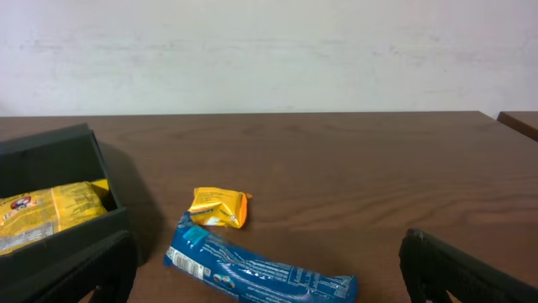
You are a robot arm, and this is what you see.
Is the dark box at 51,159 less than 90 cm from where the fingers end? (yes/no) Yes.
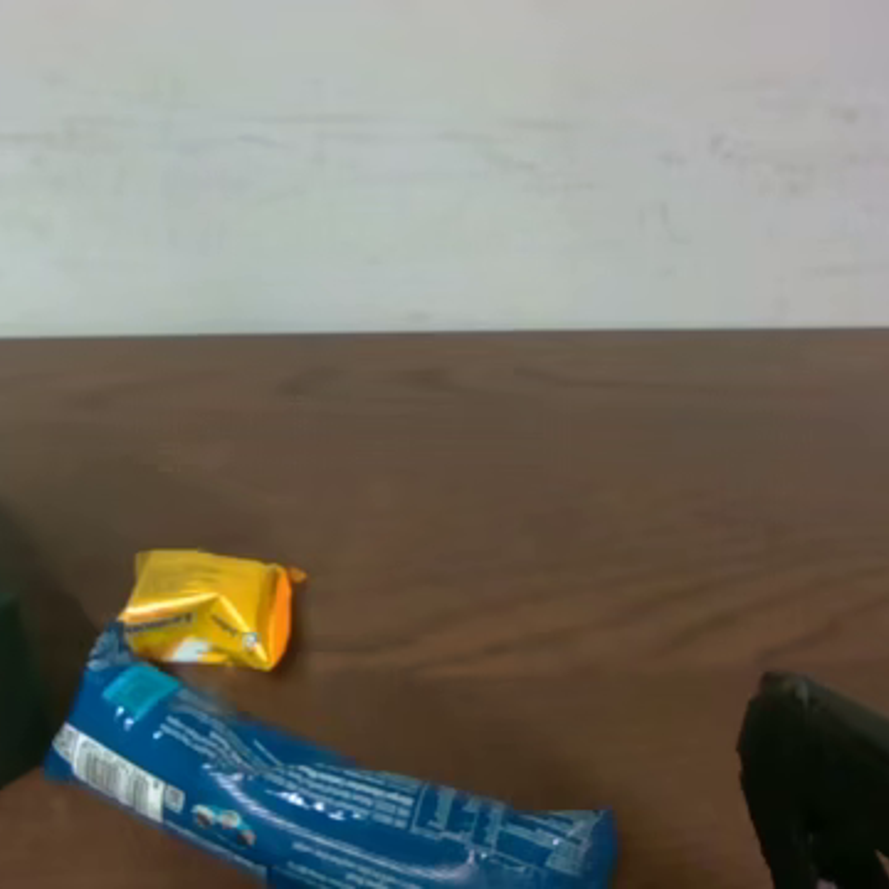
Is the yellow packet at 203,616 less than 10 cm from where the fingers end? (yes/no) No.
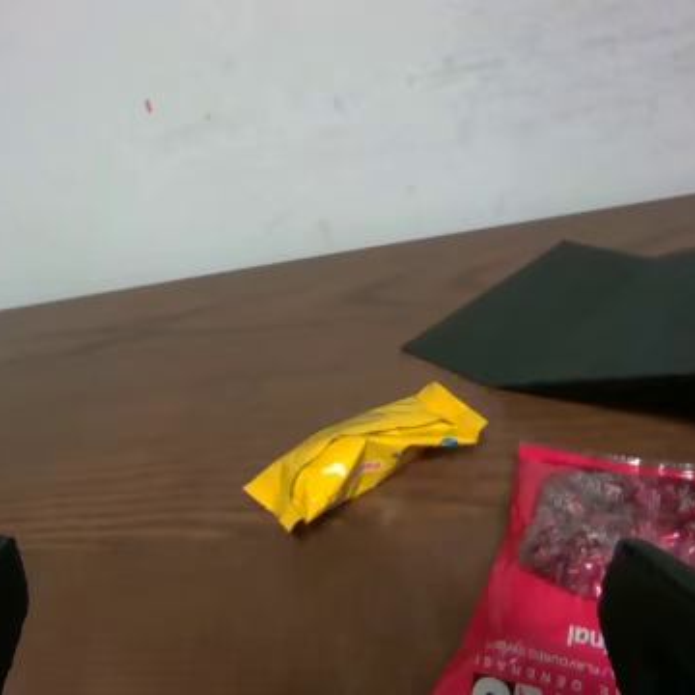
Is the yellow packet less than 40 cm from where the fingers end? (yes/no) Yes.
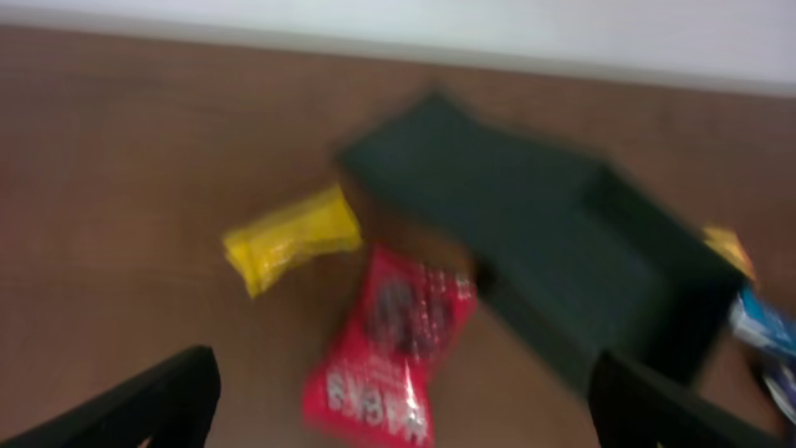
Is the yellow packet at 311,229 less than 20 cm from where the fingers end? (yes/no) No.
